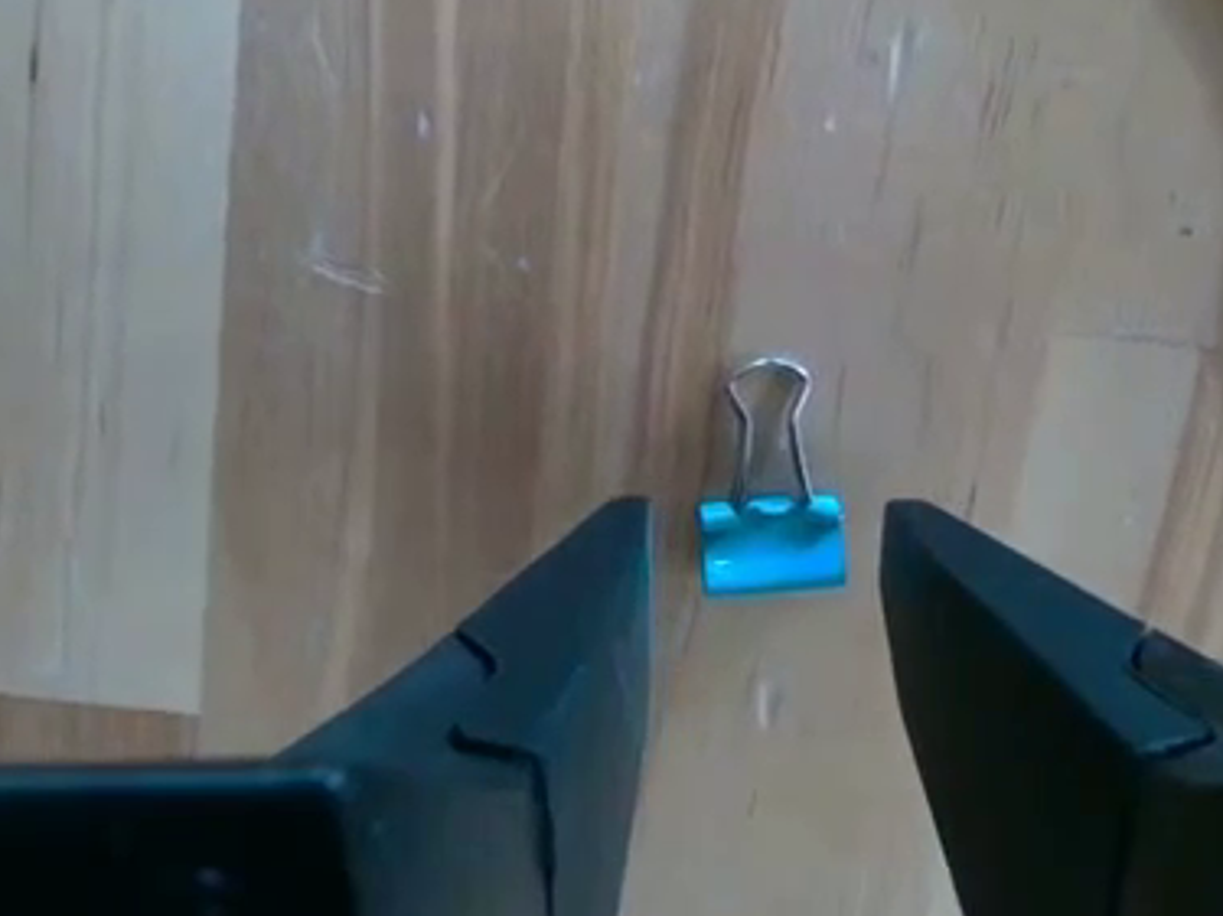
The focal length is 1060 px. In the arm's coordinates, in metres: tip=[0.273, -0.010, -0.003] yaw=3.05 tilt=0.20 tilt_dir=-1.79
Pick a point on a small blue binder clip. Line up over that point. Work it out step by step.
Small blue binder clip: at (768, 529)
Spot straight below the gripper: (785, 538)
Error right in the picture: about -0.002 m
Error up in the picture: about 0.001 m
Picture right, in the arm's axes = (cos(yaw), sin(yaw)) = (cos(3.05), sin(3.05)) = (-0.996, 0.091)
Picture up, in the arm's axes = (-sin(yaw), cos(yaw)) = (-0.091, -0.996)
Move = error right * picture right + error up * picture up = -0.002 * (-0.996, 0.091) + 0.001 * (-0.091, -0.996) = (0.002, -0.001) m
Goal = tip + move = (0.273, -0.010) + (0.002, -0.001) = (0.275, -0.011) m
Length of the move = sqrt(0.002^2 + (-0.001)^2) = 0.002 m
Lined up to begin with (within 0.02 m)? 0.002 < 0.02, so yes
